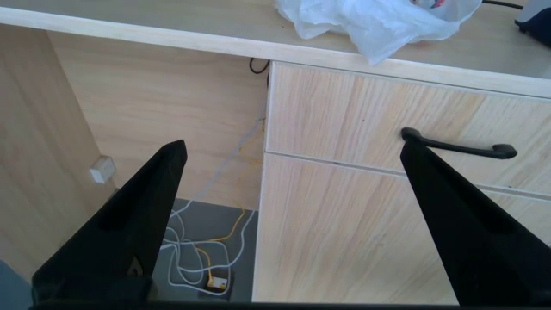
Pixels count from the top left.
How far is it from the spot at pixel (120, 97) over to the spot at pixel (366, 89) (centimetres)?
93.4 centimetres.
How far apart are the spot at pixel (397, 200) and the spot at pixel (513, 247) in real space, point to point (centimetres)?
34.7 centimetres.
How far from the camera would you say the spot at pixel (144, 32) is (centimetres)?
28.4 centimetres.
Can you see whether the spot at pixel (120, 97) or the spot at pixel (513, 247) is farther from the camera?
The spot at pixel (120, 97).
